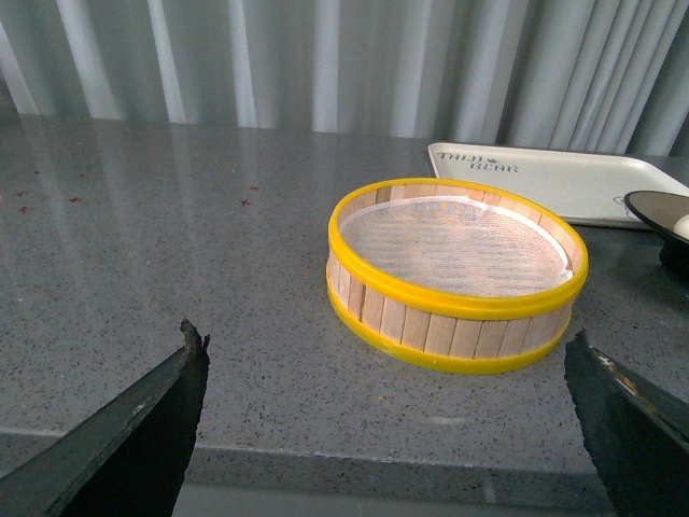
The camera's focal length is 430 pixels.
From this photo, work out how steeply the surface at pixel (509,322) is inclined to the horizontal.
85 deg
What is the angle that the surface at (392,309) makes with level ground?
89 deg
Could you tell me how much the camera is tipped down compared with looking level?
32 deg
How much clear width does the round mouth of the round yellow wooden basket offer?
21.3 centimeters
